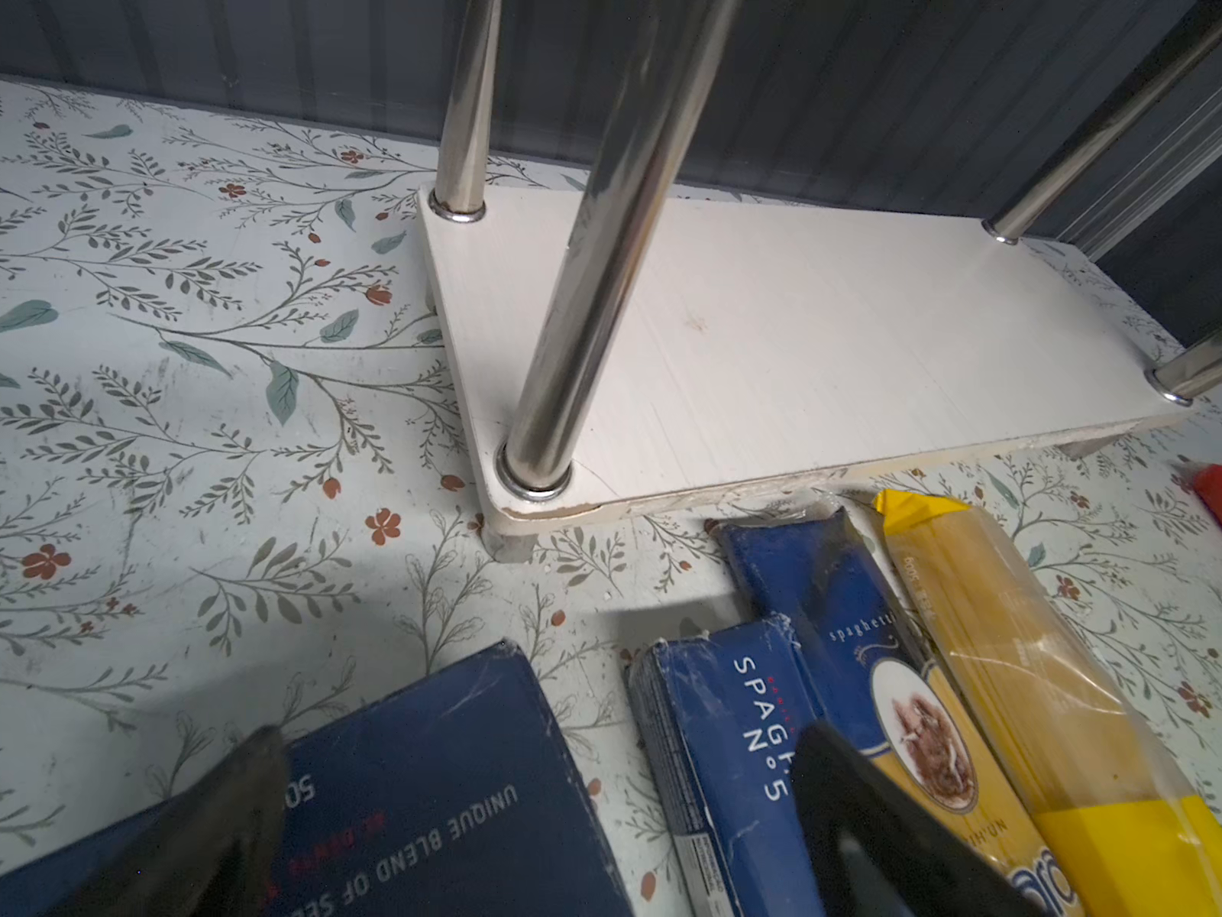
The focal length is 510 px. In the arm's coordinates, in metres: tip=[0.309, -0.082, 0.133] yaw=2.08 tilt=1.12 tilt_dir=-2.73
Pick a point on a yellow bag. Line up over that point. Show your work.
Yellow bag: at (1142, 848)
Spot straight below the gripper: (498, 790)
Offset right in the picture ≈ 0.269 m
Offset up in the picture ≈ -0.012 m
Picture right, in the arm's axes = (cos(yaw), sin(yaw)) = (cos(2.08), sin(2.08)) = (-0.487, 0.873)
Picture up, in the arm's axes = (-sin(yaw), cos(yaw)) = (-0.873, -0.487)
Move = offset right × picture right + offset up × picture up = 0.269 × (-0.487, 0.873) + (-0.012) × (-0.873, -0.487) = (-0.121, 0.241) m
New position = tip + move = (0.309, -0.082) + (-0.121, 0.241) = (0.188, 0.159) m
Length of the move = √((-0.121)² + 0.241²) = 0.270 m
Already lined up (within 0.02 m)? 0.270 ≥ 0.02, so no
